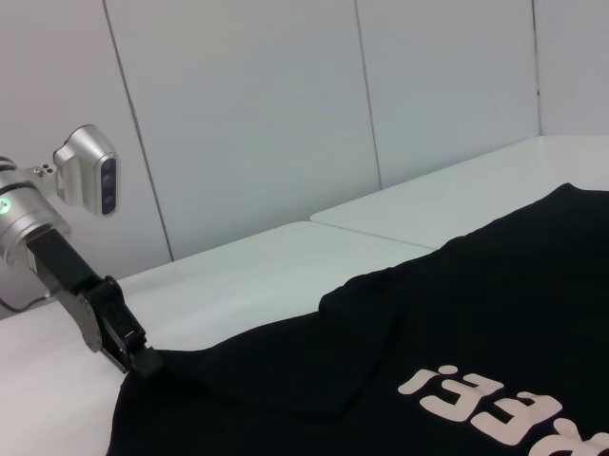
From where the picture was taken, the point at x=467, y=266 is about 0.601 m away.
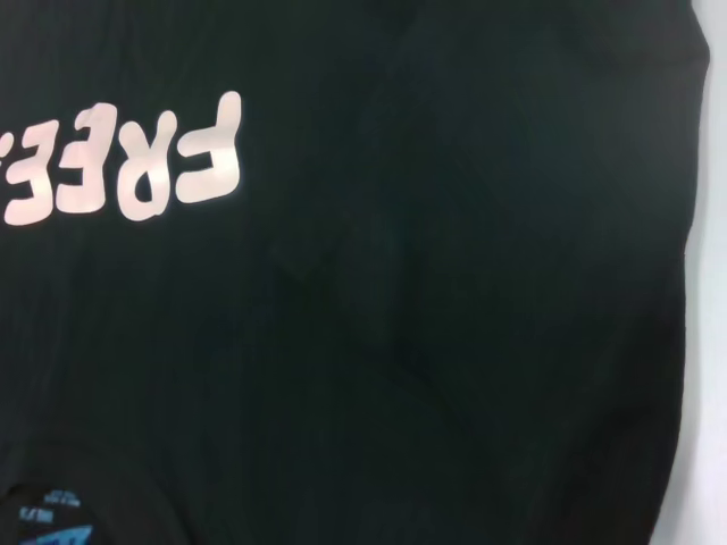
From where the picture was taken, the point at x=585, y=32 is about 0.224 m away.
